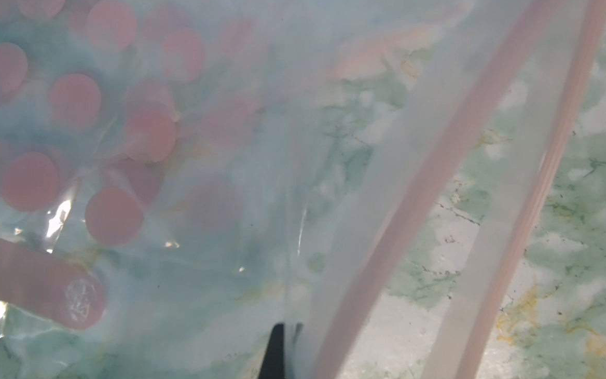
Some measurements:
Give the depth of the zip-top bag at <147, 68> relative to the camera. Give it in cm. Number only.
17.4
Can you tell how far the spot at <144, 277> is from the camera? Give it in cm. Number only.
17.5
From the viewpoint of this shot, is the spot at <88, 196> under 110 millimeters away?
no
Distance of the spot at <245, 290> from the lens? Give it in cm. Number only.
18.0
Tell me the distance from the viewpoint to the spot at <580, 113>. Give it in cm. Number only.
19.8
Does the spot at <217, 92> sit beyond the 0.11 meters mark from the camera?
yes
